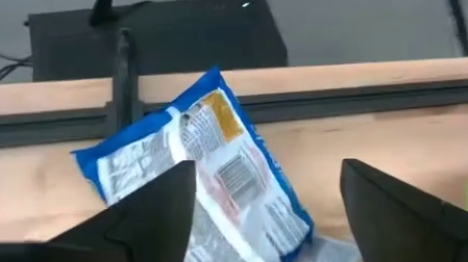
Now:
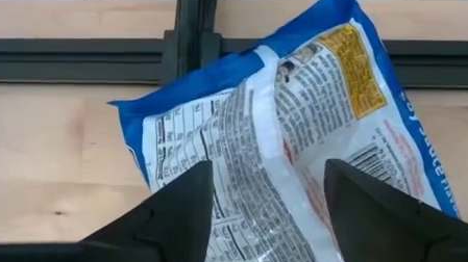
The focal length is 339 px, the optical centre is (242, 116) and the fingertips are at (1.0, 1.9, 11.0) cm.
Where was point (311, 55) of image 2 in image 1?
[198, 109]
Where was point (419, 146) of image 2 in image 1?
[264, 153]
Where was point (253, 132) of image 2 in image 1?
[171, 156]
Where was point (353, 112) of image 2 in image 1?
[225, 139]
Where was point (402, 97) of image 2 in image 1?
[252, 127]
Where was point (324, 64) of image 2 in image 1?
[205, 114]
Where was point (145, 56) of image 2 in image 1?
[92, 119]
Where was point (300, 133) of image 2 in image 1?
[196, 153]
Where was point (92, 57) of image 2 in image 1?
[52, 124]
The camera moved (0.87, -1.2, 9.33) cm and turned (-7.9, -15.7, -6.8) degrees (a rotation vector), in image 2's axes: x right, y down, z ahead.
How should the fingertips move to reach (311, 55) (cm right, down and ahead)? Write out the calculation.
In image 1: (198, 109)
Lens distortion: small
With the camera's turn undone = (198, 109) rotated by (7.9, 15.7, 6.8) degrees = (295, 62)
Shift in x = 295 − 311 = -16 px
Pixels from centre = 295 − 242 = 53 px
Depth = (focal length × move right − pixels from centre × move ahead) ÷ shift = (339 × 0.87 − 53 × 9.33) ÷ (-16) = (294.93 − 494.49) ÷ (-16) = -199.56 ÷ (-16) = 12.5 cm
Right of the camera = (x − centre x) × depth ÷ focal length = (311 − 242) × 12.5 ÷ 339 = 2.5 cm
Down from the camera = (y − centre y) × depth ÷ focal length = (55 − 116) × 12.5 ÷ 339 = -2.2 cm
Offset = (right, down, depth) − fingertips = (2.5, -2.2, 12.5) − (1.0, 1.9, 11.0) = (1.5, -4.1, 1.5) cm
If I closed now, would that point be between the fingertips? no
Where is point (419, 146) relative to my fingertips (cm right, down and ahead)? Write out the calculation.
In image 1: (264, 153)
Lens distortion: small
With the camera's turn undone = (264, 153) rotated by (7.9, 15.7, 6.8) degrees = (359, 115)
Shift in x = 359 − 419 = -60 px
Pixels from centre = 359 − 242 = 117 px
Depth = (focal length × move right − pixels from centre × move ahead) ÷ shift = (339 × 0.87 − 117 × 9.33) ÷ (-60) = (294.93 − 1091.61) ÷ (-60) = -796.68 ÷ (-60) = 13.3 cm
Right of the camera = (x − centre x) × depth ÷ focal length = (419 − 242) × 13.3 ÷ 339 = 6.9 cm
Down from the camera = (y − centre y) × depth ÷ focal length = (146 − 116) × 13.3 ÷ 339 = 1.2 cm
Offset = (right, down, depth) − fingertips = (6.9, 1.2, 13.3) − (1.0, 1.9, 11.0) = (5.9, -0.7, 2.3) cm
If I closed now, would that point be between the fingertips? no
